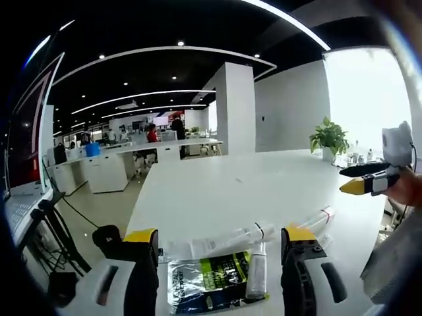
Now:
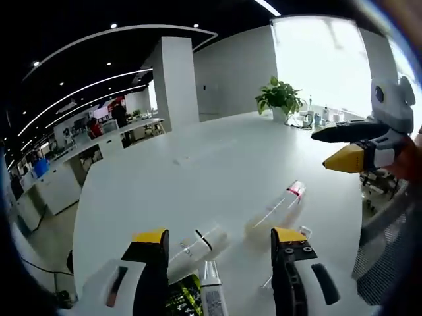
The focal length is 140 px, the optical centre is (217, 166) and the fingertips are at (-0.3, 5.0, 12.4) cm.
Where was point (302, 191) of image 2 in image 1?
[332, 213]
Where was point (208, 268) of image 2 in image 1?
[262, 246]
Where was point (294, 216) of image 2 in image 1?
[323, 230]
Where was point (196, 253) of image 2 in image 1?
[254, 237]
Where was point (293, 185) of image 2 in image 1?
[326, 208]
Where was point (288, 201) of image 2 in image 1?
[319, 218]
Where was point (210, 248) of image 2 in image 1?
[262, 237]
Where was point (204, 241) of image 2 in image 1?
[260, 230]
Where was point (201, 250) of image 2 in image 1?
[257, 236]
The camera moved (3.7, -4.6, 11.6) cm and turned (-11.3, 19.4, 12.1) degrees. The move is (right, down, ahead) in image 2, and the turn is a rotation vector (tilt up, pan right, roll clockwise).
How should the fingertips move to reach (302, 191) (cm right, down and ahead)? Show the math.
Same point in image 1: (332, 213)
Lens distortion: too large to triangulate
Depth by eye ≈ 25.0 cm
Right of the camera ≈ 17.8 cm
Down from the camera ≈ 5.3 cm
From the fingertips = (right, down, depth) - fingertips = (17.8, 5.3, 25.0) - (-0.3, 5.0, 12.4) = (18.1, 0.3, 12.6) cm
Between the fingers? no
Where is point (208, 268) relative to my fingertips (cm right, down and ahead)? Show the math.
Same point in image 1: (262, 246)
Lens distortion: too large to triangulate
Depth by eye ≈ 15.3 cm
Right of the camera ≈ -1.3 cm
Down from the camera ≈ 14.0 cm
From the fingertips = (right, down, depth) - fingertips = (-1.3, 14.0, 15.3) - (-0.3, 5.0, 12.4) = (-1.0, 9.0, 2.9) cm
Between the fingers? no
